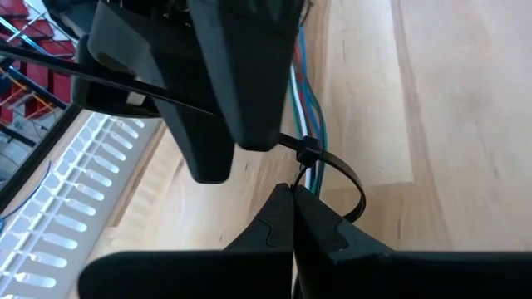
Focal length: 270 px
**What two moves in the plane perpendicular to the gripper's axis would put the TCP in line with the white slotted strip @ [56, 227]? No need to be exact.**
left: 0.17 m, down: 0.07 m

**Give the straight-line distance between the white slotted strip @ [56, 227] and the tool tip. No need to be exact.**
0.20 m

